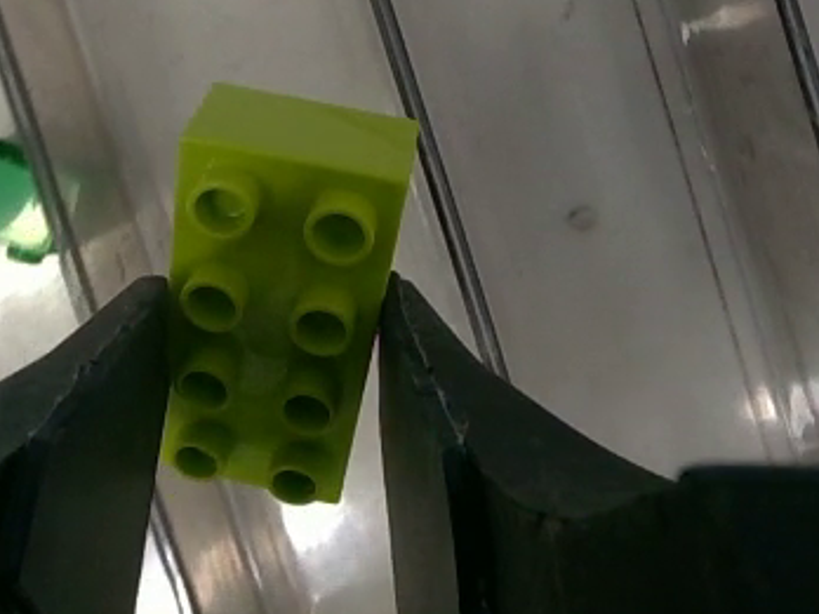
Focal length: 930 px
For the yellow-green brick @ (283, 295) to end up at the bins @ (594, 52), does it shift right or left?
Right.

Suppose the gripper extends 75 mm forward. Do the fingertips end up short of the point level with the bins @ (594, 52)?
Yes.

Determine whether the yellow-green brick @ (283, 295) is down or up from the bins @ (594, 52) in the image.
Down.

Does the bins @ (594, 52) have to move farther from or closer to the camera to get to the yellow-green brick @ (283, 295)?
Closer.

